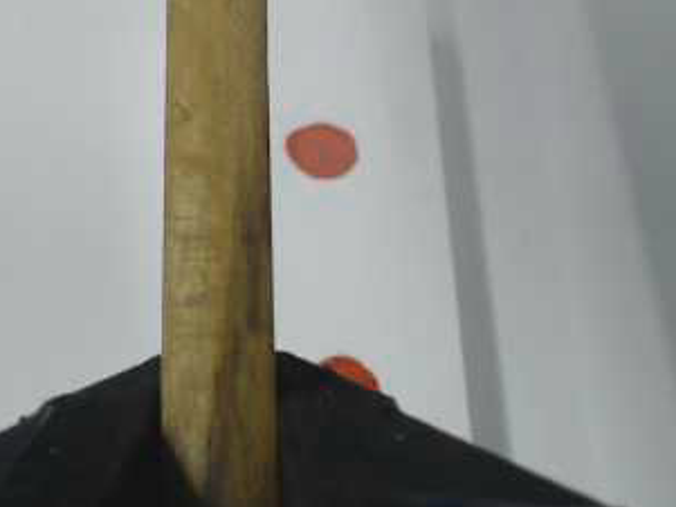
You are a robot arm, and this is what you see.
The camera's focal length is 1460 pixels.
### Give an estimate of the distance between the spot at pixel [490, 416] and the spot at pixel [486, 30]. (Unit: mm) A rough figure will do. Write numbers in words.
one hundred ten millimetres

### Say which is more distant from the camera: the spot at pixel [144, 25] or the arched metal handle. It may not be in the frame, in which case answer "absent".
absent

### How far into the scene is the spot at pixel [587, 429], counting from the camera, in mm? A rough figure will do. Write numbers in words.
three hundred forty-five millimetres

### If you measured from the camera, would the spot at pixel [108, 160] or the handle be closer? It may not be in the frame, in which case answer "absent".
the handle

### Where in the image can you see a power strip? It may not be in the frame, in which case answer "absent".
absent

